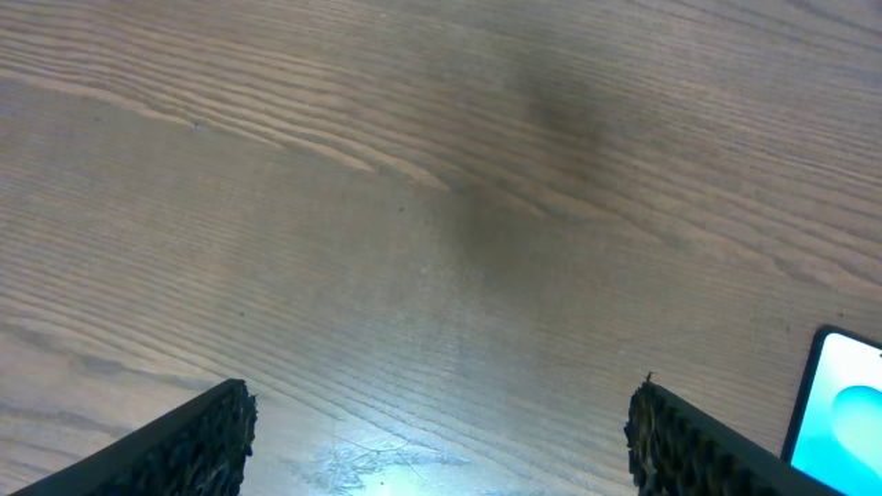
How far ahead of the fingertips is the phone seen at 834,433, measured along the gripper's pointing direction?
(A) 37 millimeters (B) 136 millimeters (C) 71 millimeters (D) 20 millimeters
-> B
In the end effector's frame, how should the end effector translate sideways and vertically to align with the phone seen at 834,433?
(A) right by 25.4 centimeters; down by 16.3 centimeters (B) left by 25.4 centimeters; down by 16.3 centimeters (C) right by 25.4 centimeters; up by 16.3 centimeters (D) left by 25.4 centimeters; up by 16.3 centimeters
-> A
